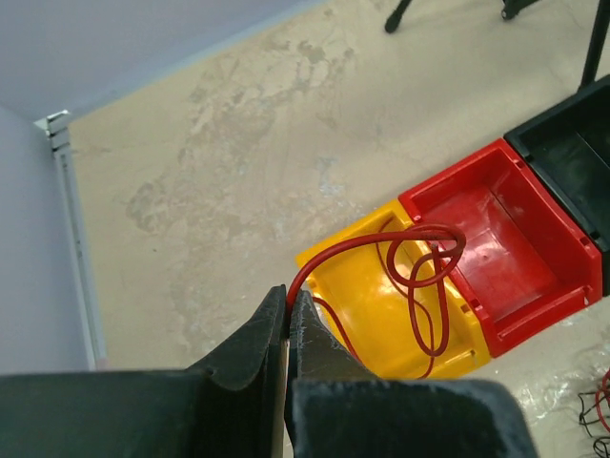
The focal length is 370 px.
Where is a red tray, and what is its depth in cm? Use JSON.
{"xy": [528, 271], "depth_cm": 40.0}
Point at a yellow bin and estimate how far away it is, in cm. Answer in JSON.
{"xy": [353, 281], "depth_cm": 43.3}
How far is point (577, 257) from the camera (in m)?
0.34
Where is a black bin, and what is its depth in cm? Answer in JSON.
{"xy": [564, 142], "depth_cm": 42.4}
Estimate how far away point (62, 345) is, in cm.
49.1
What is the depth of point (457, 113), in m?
0.46
